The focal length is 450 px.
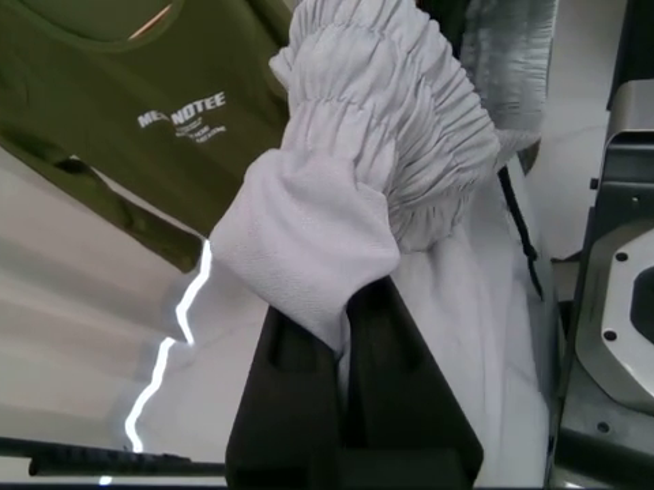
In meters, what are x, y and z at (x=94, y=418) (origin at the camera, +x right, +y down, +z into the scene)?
(-0.758, 0.569, 1.369)

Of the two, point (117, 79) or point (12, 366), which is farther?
point (12, 366)

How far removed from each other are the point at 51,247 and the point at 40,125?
27.96 inches

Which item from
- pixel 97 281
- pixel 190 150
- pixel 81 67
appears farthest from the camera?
pixel 97 281

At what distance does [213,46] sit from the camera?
564mm

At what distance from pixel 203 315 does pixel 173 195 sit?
0.863m

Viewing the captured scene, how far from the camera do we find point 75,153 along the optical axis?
64.2 cm

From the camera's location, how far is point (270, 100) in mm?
635

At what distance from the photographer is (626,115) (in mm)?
382

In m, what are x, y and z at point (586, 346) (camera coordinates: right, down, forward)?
(0.185, 0.073, 0.332)

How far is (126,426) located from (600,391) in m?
1.521

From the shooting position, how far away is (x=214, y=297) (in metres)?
1.553

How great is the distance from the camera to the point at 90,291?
128.5cm

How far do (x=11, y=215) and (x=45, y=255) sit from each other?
14.3cm

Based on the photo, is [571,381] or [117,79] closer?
[571,381]

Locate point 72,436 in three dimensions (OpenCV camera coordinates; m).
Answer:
(-0.779, 0.589, 1.277)

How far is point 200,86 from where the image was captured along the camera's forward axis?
0.611 m

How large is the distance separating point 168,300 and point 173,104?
42.19 inches

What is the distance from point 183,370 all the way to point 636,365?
1.402 metres

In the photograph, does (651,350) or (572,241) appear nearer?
(651,350)

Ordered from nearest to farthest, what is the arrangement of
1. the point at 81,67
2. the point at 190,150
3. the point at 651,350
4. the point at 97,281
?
1. the point at 651,350
2. the point at 81,67
3. the point at 190,150
4. the point at 97,281

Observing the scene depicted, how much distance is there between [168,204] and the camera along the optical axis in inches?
30.64

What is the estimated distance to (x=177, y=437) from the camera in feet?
4.507
